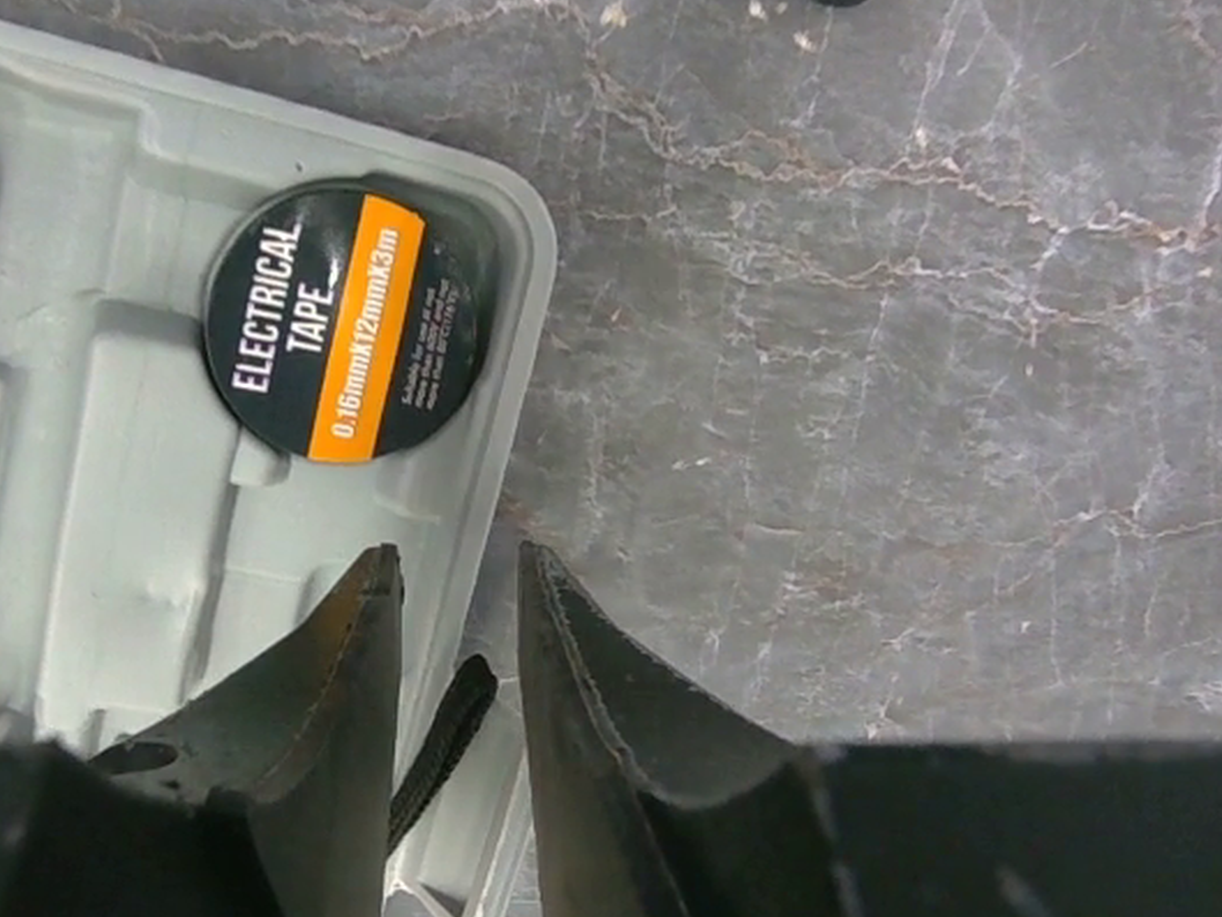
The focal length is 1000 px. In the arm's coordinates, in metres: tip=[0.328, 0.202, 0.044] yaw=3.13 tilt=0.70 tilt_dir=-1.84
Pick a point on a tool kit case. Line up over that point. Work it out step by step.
Tool kit case: at (130, 541)
Spot straight below the gripper: (436, 527)
Gap right in the image: about -0.049 m
Gap up in the image: about 0.001 m
Image right, in the arm's axes = (cos(yaw), sin(yaw)) = (cos(3.13), sin(3.13)) = (-1.000, 0.012)
Image up, in the arm's axes = (-sin(yaw), cos(yaw)) = (-0.012, -1.000)
Move = gap right * image right + gap up * image up = -0.049 * (-1.000, 0.012) + 0.001 * (-0.012, -1.000) = (0.049, -0.002) m
New position = tip + move = (0.328, 0.202) + (0.049, -0.002) = (0.377, 0.200) m
Distance to move = sqrt(0.049^2 + (-0.002)^2) = 0.049 m
Lined up before the move (within 0.02 m)? 0.049 >= 0.02, so no
